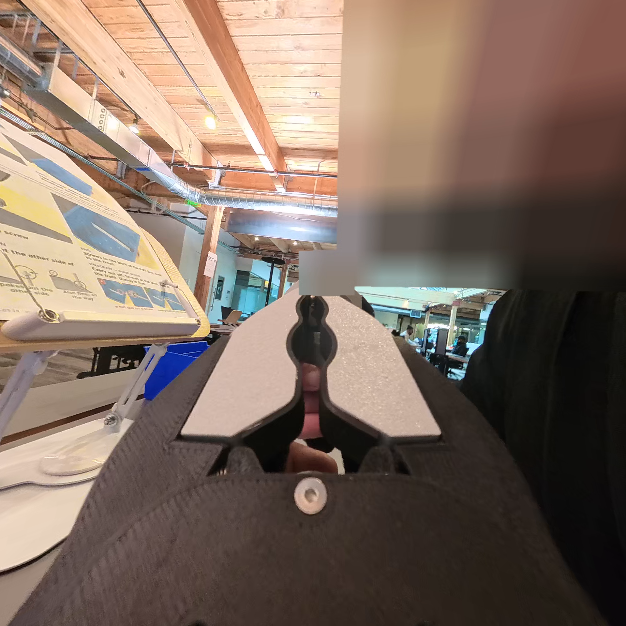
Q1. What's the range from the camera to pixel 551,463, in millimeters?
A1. The camera is 236 mm from pixel 551,463.

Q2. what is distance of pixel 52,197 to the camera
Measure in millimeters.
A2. Depth: 316 mm.

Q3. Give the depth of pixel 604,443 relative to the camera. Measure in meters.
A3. That's 0.205 m.

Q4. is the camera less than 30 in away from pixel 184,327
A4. yes

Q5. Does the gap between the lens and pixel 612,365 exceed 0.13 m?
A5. yes

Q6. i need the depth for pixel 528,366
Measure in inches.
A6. 11.2 in, roughly.

